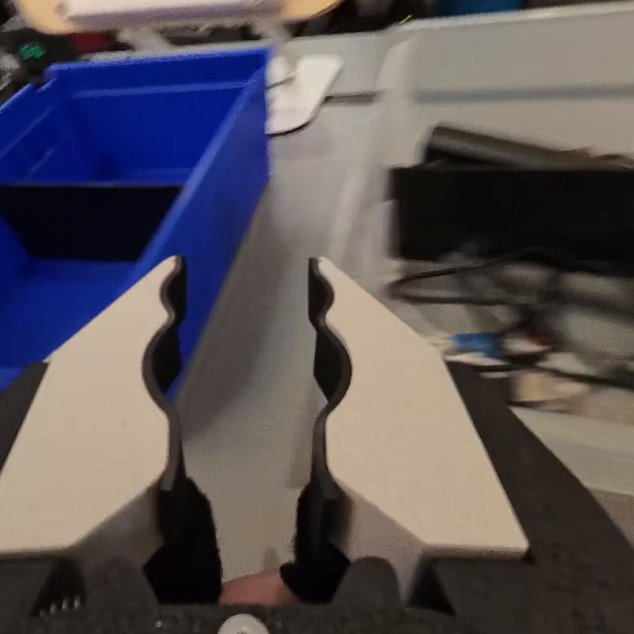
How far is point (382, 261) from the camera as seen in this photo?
33.1 cm

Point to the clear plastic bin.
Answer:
(489, 82)

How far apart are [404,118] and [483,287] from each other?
13.9 cm

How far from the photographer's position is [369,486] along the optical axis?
0.236ft

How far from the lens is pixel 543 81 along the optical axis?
0.376m

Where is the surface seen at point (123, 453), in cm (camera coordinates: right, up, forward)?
(-3.0, -2.1, 7.2)

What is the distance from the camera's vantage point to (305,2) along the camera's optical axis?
14.94 inches

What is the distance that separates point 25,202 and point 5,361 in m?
0.120

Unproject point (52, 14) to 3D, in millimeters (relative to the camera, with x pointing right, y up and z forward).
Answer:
(-253, 289, 433)

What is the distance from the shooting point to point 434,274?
1.036 ft

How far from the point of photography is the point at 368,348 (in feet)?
0.326

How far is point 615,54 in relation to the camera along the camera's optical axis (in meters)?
0.355

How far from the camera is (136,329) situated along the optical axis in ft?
0.321
